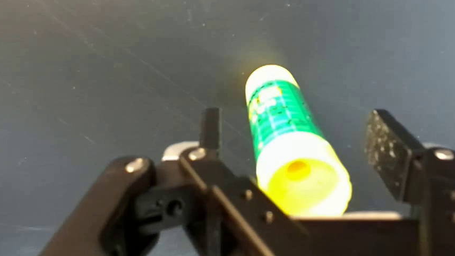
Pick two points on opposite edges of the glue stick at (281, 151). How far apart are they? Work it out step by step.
True size ≈ 2.7 cm
Endpoints: (256, 166), (320, 130)
Apparent size = sqrt((320 - 256)^2 + (166 - 130)^2) = 73 px
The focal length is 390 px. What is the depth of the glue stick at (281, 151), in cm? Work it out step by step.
Depth = focal length * true size / apparent size = 390 * 2.7 / 73 = 14.4 cm
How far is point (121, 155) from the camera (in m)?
0.254
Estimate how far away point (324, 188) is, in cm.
13.4
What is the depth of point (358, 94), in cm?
23.9
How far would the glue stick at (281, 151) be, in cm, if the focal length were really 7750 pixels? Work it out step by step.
Depth = focal length * true size / apparent size = 7750 * 2.7 / 73 = 286.6 cm
